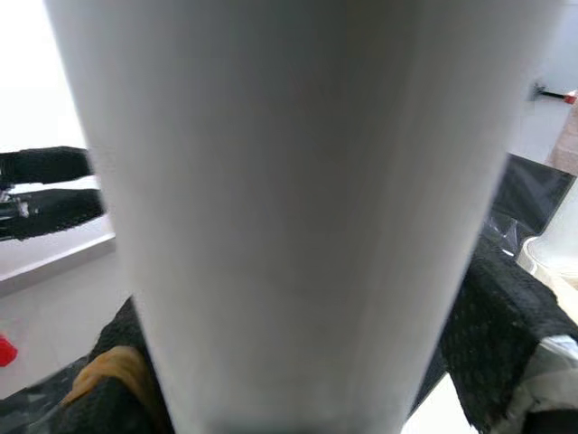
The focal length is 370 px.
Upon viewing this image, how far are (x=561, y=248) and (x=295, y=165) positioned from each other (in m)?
0.48

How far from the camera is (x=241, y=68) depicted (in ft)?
0.15

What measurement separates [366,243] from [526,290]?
0.03 meters

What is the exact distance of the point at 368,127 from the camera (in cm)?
4.7

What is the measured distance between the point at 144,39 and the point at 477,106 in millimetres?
44

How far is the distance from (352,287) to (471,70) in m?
0.03

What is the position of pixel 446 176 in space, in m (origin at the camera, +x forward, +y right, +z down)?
(0.051, 0.022, -0.005)

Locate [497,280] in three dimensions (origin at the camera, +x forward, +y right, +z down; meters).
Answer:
(0.063, 0.036, 0.012)

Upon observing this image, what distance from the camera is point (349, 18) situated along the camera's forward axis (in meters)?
0.04

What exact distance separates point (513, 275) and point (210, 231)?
0.172 feet

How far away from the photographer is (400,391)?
66 mm

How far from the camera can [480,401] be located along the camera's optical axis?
6.4 cm

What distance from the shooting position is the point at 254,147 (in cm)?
4.8

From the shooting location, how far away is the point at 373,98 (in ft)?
0.15

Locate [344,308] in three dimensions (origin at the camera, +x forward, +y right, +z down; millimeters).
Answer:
(57, 9, 15)

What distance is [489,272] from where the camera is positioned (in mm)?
65

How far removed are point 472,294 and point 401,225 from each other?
2.5 centimetres

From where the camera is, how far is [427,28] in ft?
0.14
